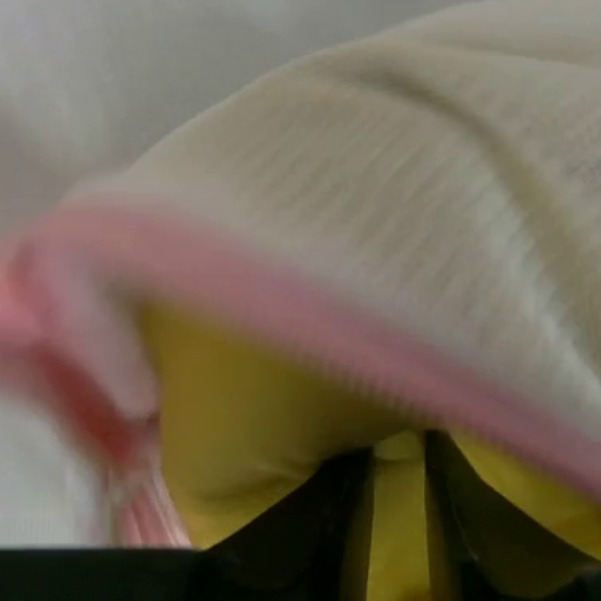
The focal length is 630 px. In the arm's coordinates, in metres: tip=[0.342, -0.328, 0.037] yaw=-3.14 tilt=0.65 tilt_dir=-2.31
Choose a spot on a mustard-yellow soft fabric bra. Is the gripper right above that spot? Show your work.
Mustard-yellow soft fabric bra: at (253, 420)
Going straight down, the gripper lands at: (396, 445)
Error right in the picture ≈ -0.034 m
Error up in the picture ≈ 0.018 m
Picture right, in the arm's axes = (cos(yaw), sin(yaw)) = (cos(-3.14), sin(-3.14)) = (-1.000, -0.002)
Picture up, in the arm's axes = (-sin(yaw), cos(yaw)) = (0.002, -1.000)
Move = error right × picture right + error up × picture up = -0.034 × (-1.000, -0.002) + 0.018 × (0.002, -1.000) = (0.034, -0.018) m
Target = tip + move = (0.342, -0.328) + (0.034, -0.018) = (0.376, -0.346) m
Distance to move = √(0.034² + (-0.018)²) = 0.038 m
Lined up (within 0.02 m)? 0.038 ≥ 0.02, so no
